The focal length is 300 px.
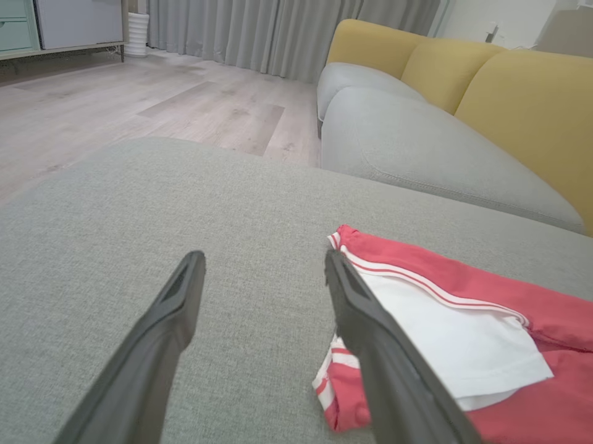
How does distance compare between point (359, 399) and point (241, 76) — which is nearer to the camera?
point (359, 399)

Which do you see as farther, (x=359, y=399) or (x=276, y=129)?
(x=276, y=129)

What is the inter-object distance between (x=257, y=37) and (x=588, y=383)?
386.7 centimetres

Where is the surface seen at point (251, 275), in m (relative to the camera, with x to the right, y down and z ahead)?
(-0.038, 0.046, 0.251)

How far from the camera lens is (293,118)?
2.157m

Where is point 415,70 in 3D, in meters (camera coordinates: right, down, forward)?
(0.857, -1.102, 2.307)

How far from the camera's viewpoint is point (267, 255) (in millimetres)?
275

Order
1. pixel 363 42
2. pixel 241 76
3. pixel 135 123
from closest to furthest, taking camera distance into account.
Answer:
pixel 135 123
pixel 363 42
pixel 241 76

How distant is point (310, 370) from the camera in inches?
7.92

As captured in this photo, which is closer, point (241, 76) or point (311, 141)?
point (311, 141)

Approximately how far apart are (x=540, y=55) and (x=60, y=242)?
61.96 inches

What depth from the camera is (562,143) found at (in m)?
0.912

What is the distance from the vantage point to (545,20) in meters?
1.584

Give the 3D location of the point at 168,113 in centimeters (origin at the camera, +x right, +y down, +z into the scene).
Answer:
(-72.5, -62.3, 166.5)

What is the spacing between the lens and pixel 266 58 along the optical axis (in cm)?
346.3

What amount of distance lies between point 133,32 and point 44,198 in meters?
3.146

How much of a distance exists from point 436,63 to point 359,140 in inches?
60.28

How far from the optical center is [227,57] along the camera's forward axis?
11.404 ft

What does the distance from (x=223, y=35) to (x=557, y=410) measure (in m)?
3.994

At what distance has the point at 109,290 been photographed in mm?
211

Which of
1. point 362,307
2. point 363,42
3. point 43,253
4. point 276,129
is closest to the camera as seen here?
point 362,307

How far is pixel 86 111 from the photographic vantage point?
1.433 meters

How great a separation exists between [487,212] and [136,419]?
21.58 inches
